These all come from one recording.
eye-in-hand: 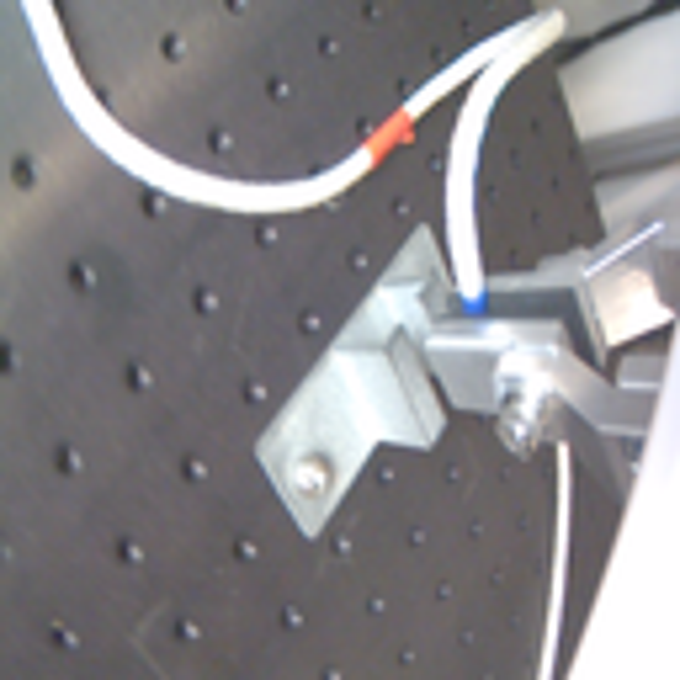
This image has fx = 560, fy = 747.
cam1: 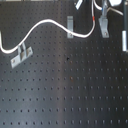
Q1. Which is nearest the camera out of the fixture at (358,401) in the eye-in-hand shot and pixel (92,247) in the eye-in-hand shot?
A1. pixel (92,247) in the eye-in-hand shot

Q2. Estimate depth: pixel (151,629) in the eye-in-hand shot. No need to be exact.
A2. around 0.14 m

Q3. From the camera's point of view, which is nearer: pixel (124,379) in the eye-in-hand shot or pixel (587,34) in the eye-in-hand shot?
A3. pixel (124,379) in the eye-in-hand shot

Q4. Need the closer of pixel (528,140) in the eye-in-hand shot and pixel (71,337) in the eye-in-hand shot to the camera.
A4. pixel (71,337) in the eye-in-hand shot

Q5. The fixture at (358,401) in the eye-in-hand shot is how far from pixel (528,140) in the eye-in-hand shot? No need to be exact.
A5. around 0.14 m

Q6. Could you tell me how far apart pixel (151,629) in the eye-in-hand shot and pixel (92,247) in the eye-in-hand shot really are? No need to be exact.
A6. around 0.08 m

